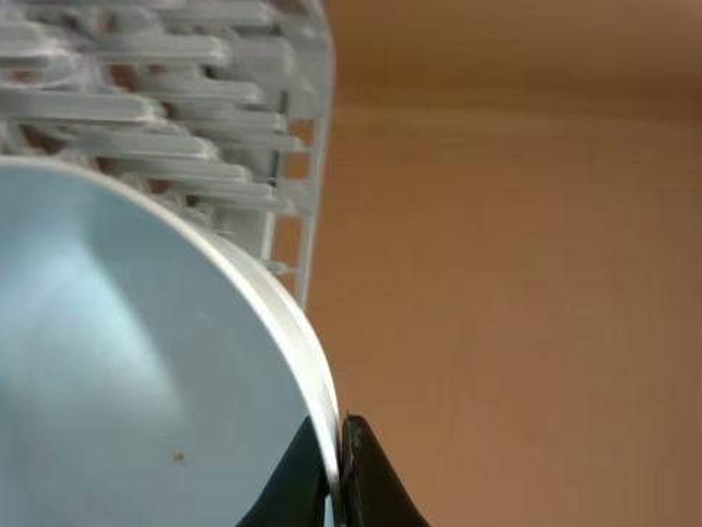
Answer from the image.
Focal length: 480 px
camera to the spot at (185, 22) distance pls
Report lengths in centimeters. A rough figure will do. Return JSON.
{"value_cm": 31}

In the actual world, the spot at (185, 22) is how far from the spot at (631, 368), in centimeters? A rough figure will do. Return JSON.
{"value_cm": 60}

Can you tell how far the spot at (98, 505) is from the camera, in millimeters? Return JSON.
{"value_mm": 123}

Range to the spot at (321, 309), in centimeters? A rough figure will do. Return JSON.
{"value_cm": 63}

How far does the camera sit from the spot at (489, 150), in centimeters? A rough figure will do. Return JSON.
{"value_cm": 63}

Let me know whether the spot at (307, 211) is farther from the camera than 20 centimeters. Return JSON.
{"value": true}

